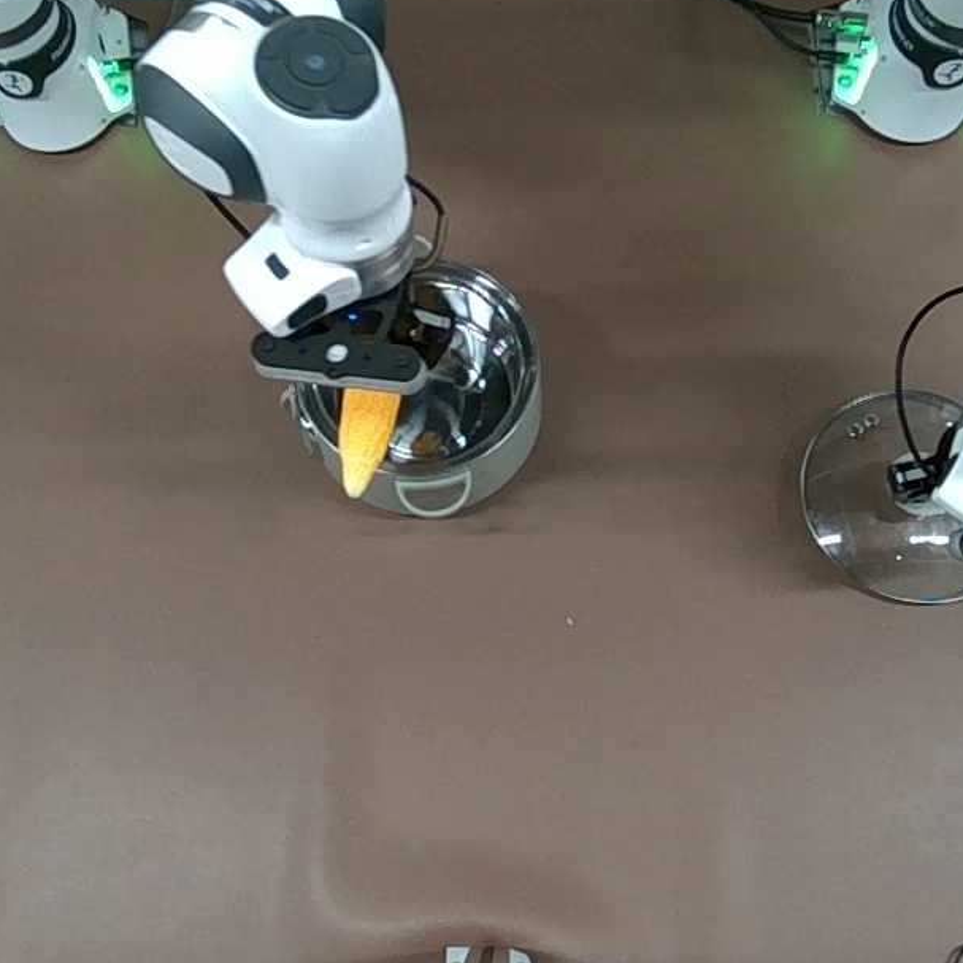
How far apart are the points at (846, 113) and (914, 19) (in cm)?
15.5
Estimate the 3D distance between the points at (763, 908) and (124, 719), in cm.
64.2
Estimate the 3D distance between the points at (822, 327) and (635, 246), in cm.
23.0
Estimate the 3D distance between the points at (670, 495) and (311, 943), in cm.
56.1
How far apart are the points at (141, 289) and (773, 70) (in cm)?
81.6
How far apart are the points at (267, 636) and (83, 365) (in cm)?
38.7
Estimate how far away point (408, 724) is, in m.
1.035
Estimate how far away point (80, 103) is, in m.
1.242
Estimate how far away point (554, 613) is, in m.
1.066
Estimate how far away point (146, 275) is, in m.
1.217
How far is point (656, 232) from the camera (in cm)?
122.2
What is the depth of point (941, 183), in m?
1.230
